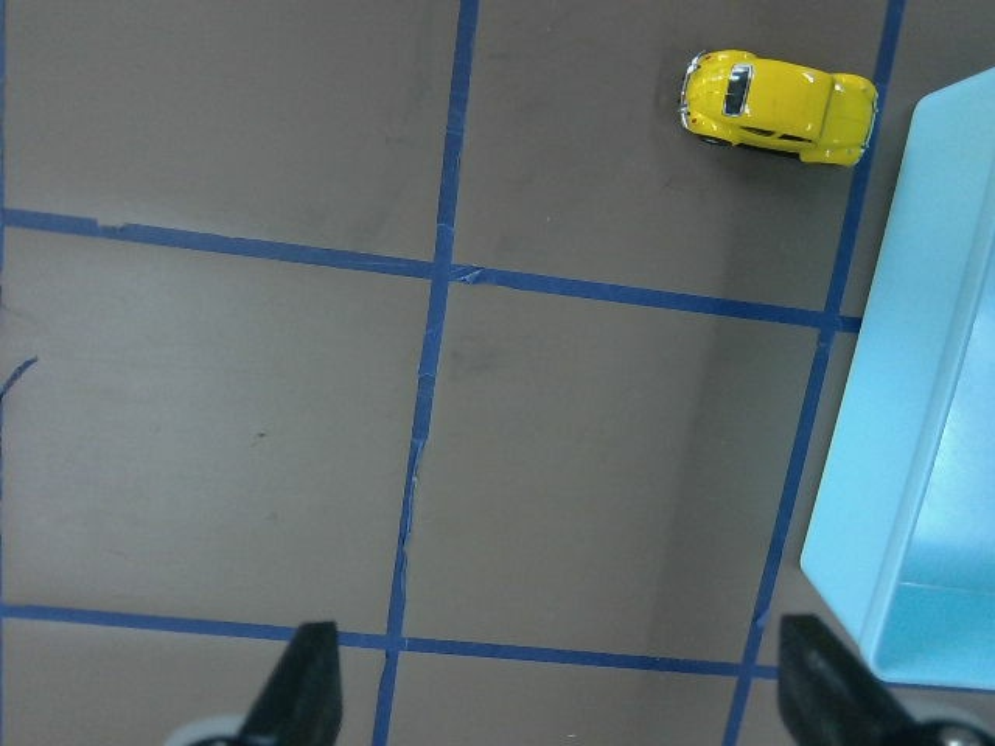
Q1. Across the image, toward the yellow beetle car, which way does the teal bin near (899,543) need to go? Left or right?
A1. left

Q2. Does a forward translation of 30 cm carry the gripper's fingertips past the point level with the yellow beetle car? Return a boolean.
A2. True

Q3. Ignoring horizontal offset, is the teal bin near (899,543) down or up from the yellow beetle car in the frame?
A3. down

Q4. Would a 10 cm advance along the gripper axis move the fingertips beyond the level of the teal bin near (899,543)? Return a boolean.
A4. False

